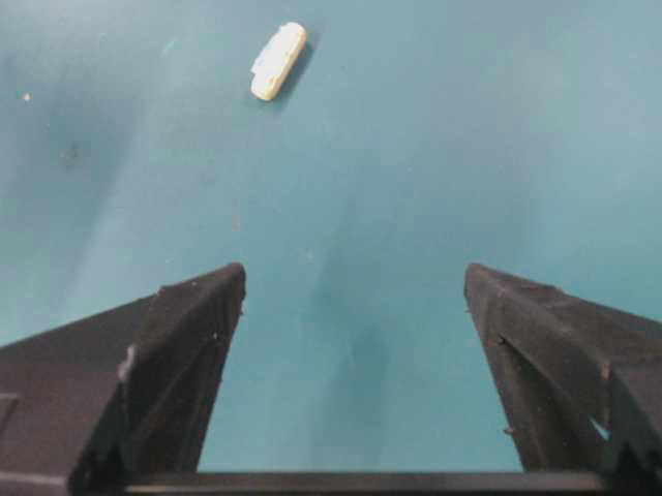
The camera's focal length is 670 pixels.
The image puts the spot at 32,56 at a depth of 7.8 inches.
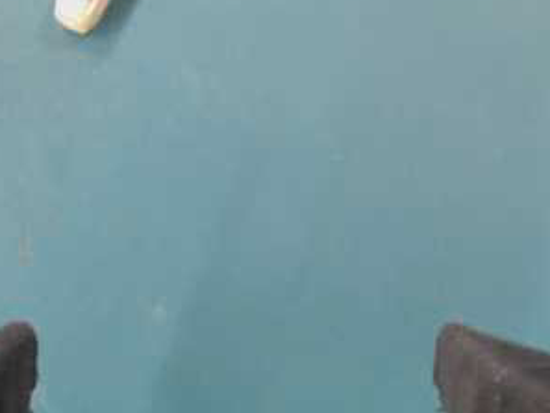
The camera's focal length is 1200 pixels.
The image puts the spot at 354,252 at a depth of 8.1 inches.
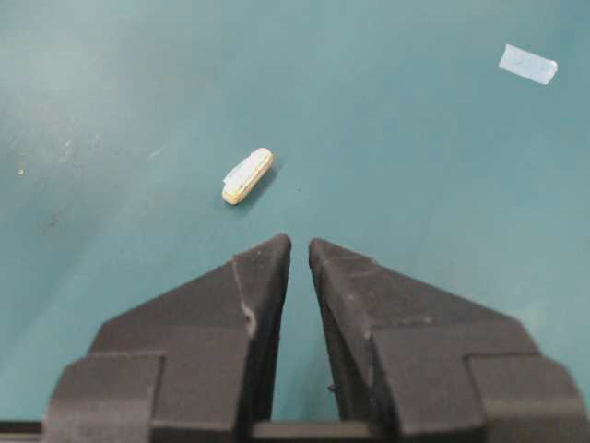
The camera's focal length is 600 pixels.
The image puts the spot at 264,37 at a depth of 9.8 inches.
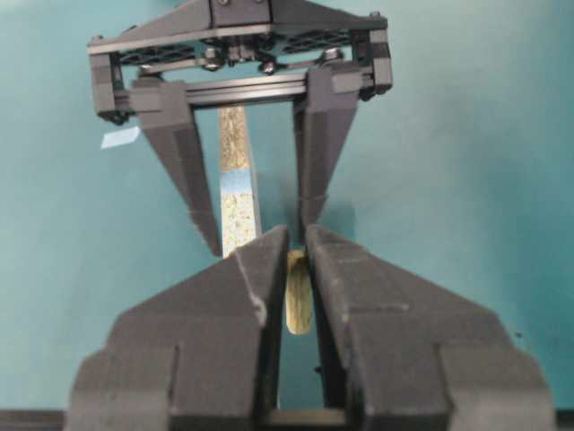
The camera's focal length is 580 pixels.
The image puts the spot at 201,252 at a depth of 13.6 inches.
